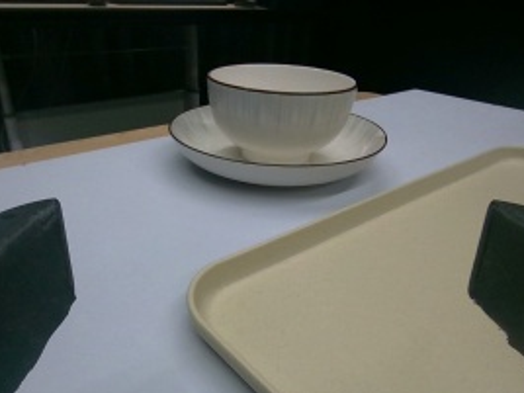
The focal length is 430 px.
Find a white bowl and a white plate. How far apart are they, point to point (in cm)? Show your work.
White bowl: at (280, 102), depth ≈ 28.5 cm
White plate: at (239, 169), depth ≈ 29.0 cm
Gap across the image ≈ 5.2 cm
Depth gap = 29.0 − 28.5 = 0.5 cm
Total distance = √(gap across the image² + depth gap²) = √(5.2² + 0.5²) = 5.2 cm
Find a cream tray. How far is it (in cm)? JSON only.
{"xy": [337, 315], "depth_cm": 19.5}
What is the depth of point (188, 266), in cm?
22.9
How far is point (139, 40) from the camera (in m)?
1.806
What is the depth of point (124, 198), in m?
0.298
